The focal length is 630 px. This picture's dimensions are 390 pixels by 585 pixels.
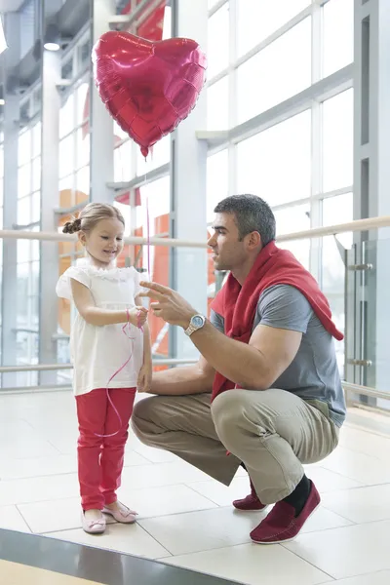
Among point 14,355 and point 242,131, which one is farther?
point 242,131

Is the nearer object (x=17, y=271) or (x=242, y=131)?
(x=17, y=271)

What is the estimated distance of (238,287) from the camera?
190 centimetres

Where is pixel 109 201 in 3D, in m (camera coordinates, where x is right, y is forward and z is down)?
(-1.24, 9.17, -1.32)

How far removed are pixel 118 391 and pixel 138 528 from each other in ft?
1.24

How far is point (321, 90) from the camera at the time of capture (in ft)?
17.2

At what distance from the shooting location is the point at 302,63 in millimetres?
5770

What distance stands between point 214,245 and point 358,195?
273 centimetres

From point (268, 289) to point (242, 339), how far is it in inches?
6.6

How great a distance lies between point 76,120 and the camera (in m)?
9.91

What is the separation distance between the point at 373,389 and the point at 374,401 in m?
0.23

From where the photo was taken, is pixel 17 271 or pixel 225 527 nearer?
pixel 225 527

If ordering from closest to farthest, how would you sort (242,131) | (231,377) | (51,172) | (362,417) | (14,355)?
1. (231,377)
2. (362,417)
3. (14,355)
4. (242,131)
5. (51,172)

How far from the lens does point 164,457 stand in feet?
8.21

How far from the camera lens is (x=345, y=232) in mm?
3340

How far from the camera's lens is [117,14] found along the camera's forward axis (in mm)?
8836

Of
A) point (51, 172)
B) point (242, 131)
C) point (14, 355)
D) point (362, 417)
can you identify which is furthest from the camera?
point (51, 172)

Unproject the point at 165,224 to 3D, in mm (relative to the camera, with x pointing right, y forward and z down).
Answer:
(-372, 7895, -847)

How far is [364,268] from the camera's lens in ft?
11.0

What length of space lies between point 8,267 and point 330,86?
2940 millimetres

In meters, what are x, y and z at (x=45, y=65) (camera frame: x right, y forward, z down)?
(-2.35, 9.91, -3.55)

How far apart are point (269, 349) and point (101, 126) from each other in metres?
7.94

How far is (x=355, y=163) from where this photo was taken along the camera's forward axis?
4.36 m
